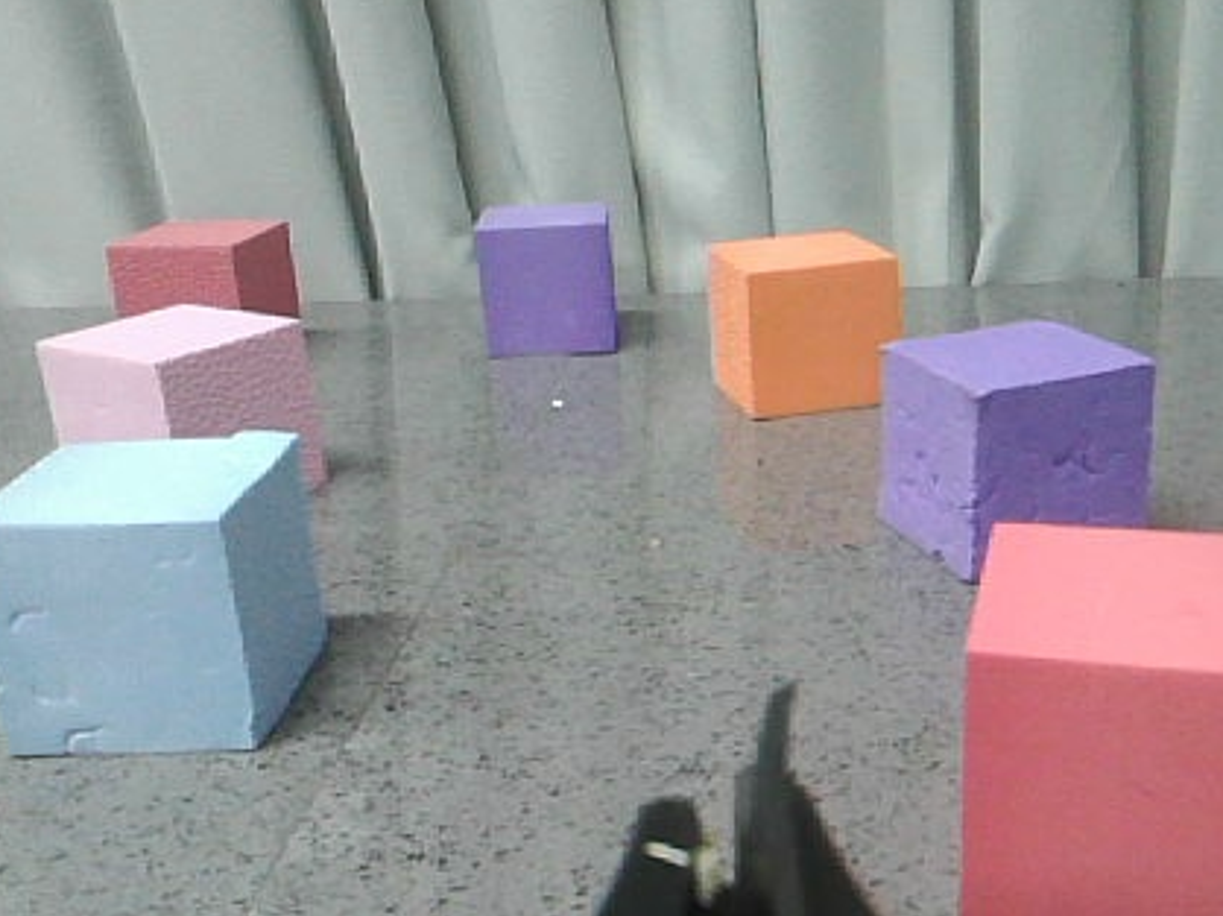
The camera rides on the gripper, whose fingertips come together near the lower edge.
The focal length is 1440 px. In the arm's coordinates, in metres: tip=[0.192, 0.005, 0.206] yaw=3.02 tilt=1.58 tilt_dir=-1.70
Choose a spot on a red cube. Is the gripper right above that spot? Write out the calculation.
Red cube: at (1151, 744)
Spot straight below the gripper: below the picture
Gap right in the picture ≈ 0.068 m
Gap up in the picture ≈ 0.115 m
Picture right, in the arm's axes = (cos(yaw), sin(yaw)) = (cos(3.02), sin(3.02)) = (-0.993, 0.121)
Picture up, in the arm's axes = (-sin(yaw), cos(yaw)) = (-0.121, -0.993)
Move = gap right · picture right + gap up · picture up = 0.068 · (-0.993, 0.121) + 0.115 · (-0.121, -0.993) = (-0.081, -0.106) m
Goal = tip + move = (0.192, 0.005) + (-0.081, -0.106) = (0.111, -0.101) m
Distance to move = √((-0.081)² + (-0.106)²) = 0.133 m
Lined up (within 0.02 m)? 0.133 ≥ 0.02, so no
